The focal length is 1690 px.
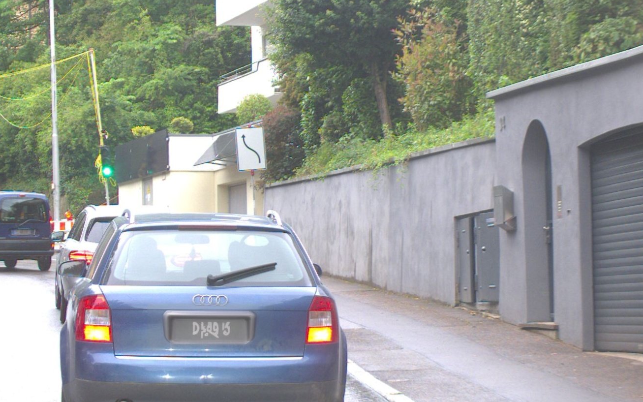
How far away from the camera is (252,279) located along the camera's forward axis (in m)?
9.61

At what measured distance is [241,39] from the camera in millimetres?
58853

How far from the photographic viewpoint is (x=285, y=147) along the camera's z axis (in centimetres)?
3651

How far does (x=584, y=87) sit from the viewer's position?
16.7m

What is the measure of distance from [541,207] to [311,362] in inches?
363

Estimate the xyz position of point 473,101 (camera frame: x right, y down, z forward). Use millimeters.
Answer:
(2395, -1561, 26687)

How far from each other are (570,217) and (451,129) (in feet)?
32.6

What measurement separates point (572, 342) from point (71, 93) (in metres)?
40.5

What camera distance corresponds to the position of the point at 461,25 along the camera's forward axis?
27.3 metres

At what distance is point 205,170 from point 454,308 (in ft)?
81.3

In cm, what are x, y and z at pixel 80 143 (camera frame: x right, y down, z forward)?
(-809, -192, 5656)

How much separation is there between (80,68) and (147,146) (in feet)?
40.6

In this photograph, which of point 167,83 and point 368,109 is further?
point 167,83

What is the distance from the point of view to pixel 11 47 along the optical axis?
6647 centimetres

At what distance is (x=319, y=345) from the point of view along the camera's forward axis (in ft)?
30.5

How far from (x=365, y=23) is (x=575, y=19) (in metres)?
10.3

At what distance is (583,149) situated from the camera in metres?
16.7

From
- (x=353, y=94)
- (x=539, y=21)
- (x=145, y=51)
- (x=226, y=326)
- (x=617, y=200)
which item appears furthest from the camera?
(x=145, y=51)

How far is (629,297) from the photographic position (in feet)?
51.9

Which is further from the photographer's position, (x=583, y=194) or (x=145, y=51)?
(x=145, y=51)

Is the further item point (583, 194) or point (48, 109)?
point (48, 109)

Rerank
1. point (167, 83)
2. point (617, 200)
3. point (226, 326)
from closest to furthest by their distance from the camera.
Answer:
point (226, 326), point (617, 200), point (167, 83)

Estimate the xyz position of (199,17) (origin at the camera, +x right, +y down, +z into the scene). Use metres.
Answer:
(-4.35, -6.49, 60.13)
